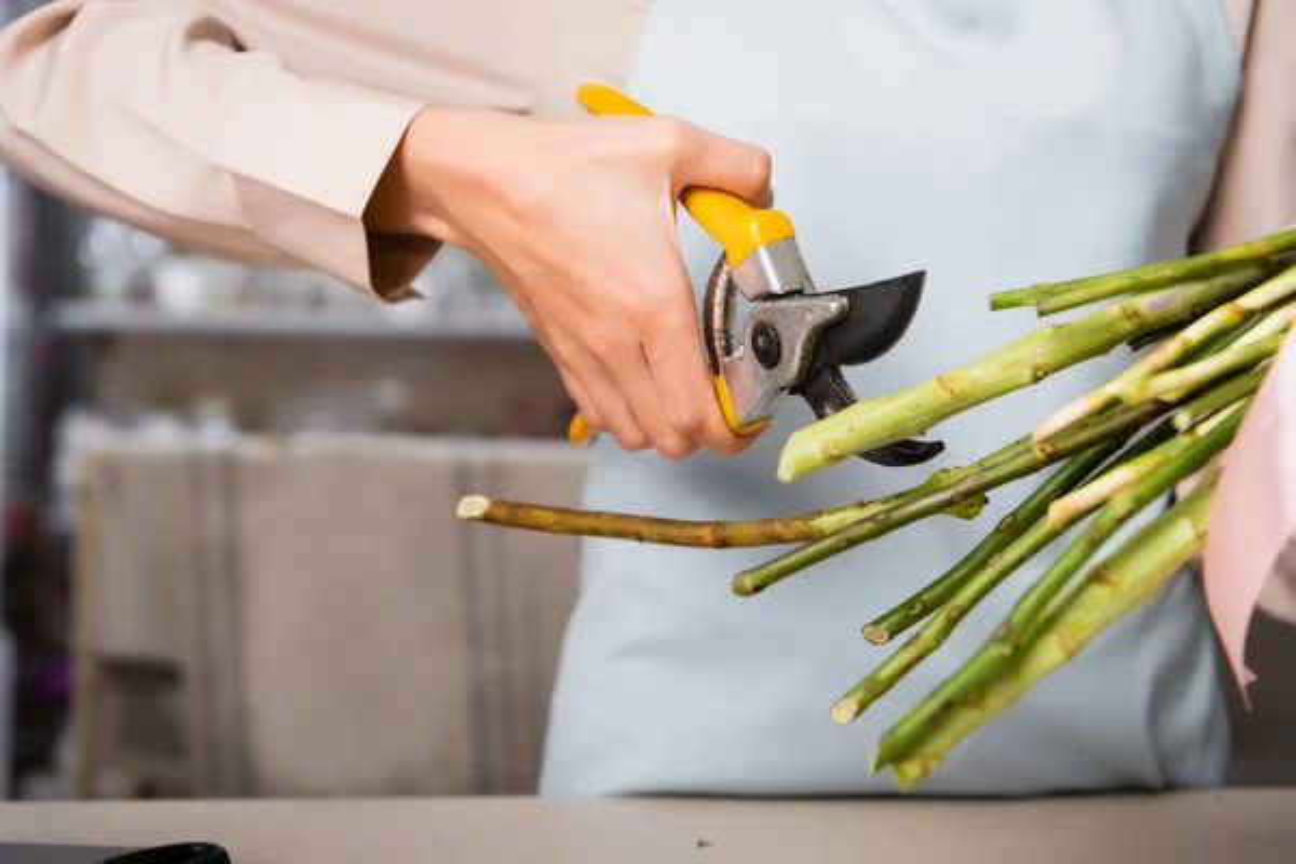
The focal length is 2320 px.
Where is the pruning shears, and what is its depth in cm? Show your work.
Location: (780, 314)
Edge pixels: (582, 89), (914, 461)
Size in the image = sqrt((914 - 582)**2 + (461 - 89)**2) = 499 px
True size ~ 19.2 cm
Distance = focal length * true size / size in the image = 2320 * 19.2 / 499 = 89.3 cm
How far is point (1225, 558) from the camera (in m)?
0.652
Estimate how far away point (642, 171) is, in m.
0.924
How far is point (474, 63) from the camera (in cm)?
117.7
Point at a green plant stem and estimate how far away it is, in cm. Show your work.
Location: (994, 374)
Edge pixels: (778, 469), (1236, 279)
Size in the image = sqrt((1236 - 778)**2 + (469 - 279)**2) = 496 px
True size ~ 14.9 cm
Distance = focal length * true size / size in the image = 2320 * 14.9 / 496 = 69.7 cm
